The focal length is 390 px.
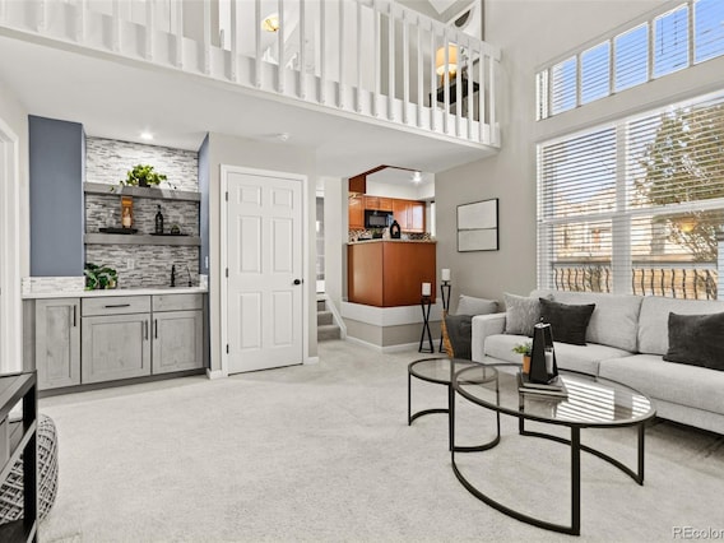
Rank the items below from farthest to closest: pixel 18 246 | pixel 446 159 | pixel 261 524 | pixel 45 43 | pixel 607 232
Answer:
pixel 446 159, pixel 607 232, pixel 18 246, pixel 45 43, pixel 261 524

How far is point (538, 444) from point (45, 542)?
255 centimetres

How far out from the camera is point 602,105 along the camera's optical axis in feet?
12.3

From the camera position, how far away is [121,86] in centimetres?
293

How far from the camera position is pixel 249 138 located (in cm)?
415

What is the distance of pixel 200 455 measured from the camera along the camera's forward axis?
231cm

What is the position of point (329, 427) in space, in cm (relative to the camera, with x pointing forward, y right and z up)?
(273, -23, -108)

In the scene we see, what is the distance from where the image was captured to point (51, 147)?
3.56 m

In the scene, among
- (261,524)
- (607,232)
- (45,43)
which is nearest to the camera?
(261,524)

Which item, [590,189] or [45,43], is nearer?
[45,43]

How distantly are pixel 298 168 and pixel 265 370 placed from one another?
90.5 inches

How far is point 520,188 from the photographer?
178 inches

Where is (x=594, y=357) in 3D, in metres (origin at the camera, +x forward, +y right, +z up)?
(2.98, 1.71, -0.64)

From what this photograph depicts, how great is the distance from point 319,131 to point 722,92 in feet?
10.7

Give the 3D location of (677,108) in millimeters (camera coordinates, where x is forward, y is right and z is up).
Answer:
(3294, 2545, 1314)

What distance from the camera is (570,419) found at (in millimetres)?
1712

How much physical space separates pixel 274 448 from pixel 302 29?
10.6 feet

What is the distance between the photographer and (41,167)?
11.6 ft

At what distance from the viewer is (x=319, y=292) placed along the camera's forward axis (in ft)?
23.2

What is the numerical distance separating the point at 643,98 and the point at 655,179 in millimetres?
697

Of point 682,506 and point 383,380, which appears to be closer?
point 682,506

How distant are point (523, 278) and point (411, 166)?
211 centimetres

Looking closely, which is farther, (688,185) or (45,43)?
(688,185)
